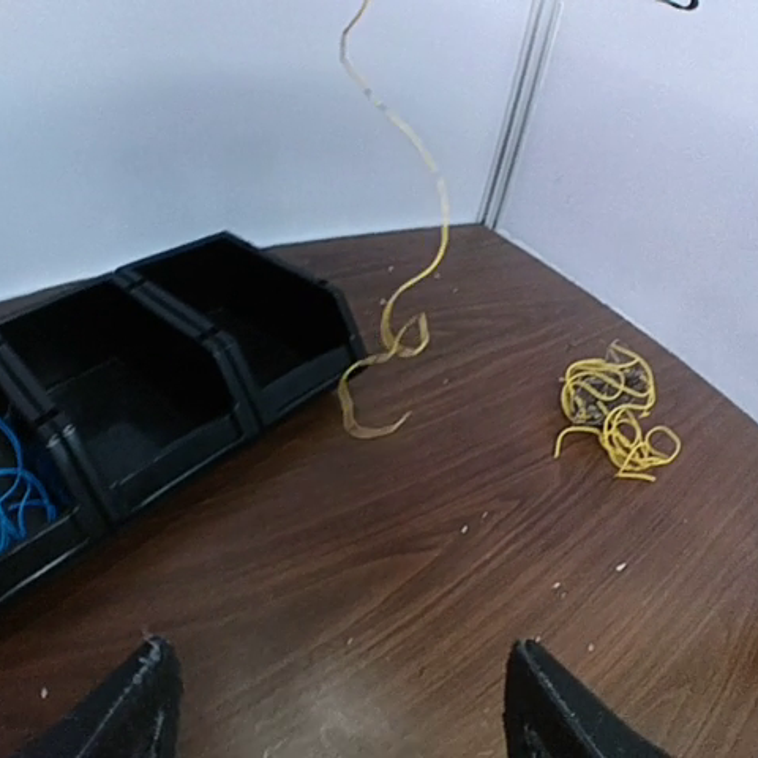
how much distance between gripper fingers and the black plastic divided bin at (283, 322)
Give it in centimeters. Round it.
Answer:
39
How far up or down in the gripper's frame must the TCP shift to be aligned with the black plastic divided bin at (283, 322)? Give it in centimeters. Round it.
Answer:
5 down
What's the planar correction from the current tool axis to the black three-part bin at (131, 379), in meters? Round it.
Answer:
0.17 left; 0.07 down
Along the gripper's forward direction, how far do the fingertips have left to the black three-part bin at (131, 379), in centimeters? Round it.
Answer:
32
